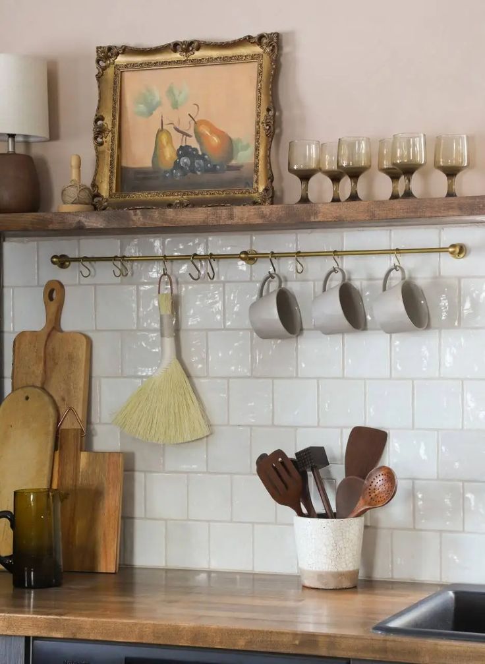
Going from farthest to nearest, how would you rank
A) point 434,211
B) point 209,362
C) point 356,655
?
point 209,362
point 434,211
point 356,655

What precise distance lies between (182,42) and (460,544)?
4.73ft

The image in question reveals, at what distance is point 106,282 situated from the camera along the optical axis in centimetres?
263

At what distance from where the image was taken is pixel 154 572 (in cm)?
251

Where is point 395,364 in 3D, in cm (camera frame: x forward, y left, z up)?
(240, -38, -8)

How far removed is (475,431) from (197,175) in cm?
95

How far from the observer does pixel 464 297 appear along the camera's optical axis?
7.68ft

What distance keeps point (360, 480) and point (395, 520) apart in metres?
0.16

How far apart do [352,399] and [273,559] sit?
46 centimetres

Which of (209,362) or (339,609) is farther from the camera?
(209,362)

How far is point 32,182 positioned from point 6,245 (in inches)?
9.3

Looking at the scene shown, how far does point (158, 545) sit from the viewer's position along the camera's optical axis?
2.57 metres

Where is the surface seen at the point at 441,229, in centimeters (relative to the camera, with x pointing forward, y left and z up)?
(236, -48, 25)

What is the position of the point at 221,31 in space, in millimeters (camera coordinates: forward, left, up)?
(2512, 55, 778)

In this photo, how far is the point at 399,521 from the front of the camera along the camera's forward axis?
239 cm

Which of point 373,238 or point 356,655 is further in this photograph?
point 373,238

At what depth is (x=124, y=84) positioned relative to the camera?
2566 millimetres

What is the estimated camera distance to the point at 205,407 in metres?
2.55

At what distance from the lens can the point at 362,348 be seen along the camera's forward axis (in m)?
2.43

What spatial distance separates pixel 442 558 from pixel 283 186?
3.29 ft

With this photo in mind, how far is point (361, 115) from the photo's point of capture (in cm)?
240

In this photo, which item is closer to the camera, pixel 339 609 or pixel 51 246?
pixel 339 609

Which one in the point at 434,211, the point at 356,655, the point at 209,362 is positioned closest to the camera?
the point at 356,655
